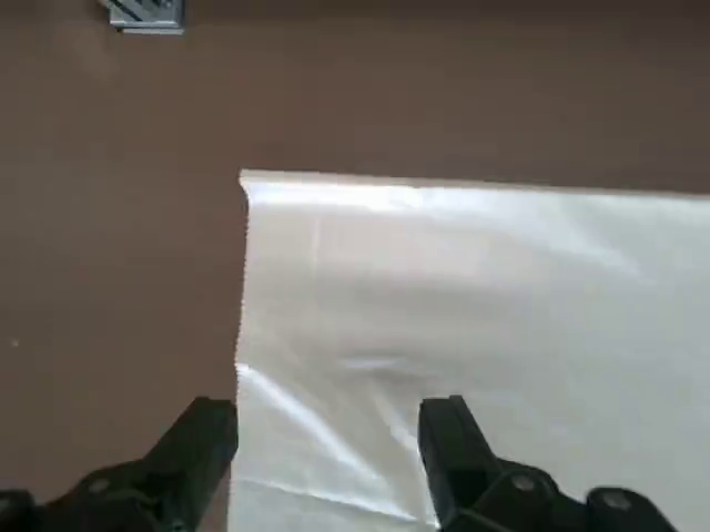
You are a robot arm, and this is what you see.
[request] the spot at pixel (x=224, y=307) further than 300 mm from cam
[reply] Yes.
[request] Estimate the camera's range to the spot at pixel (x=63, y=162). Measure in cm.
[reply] Roughly 48.8 cm from the viewpoint.
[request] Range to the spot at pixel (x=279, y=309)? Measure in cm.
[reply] Estimated at 45.1 cm.
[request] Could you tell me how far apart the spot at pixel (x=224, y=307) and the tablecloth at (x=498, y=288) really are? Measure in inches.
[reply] The distance is about 11.2 in.
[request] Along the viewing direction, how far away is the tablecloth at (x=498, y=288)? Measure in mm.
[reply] The camera is 412 mm from the tablecloth at (x=498, y=288).
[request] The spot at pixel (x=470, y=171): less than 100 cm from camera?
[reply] Yes.
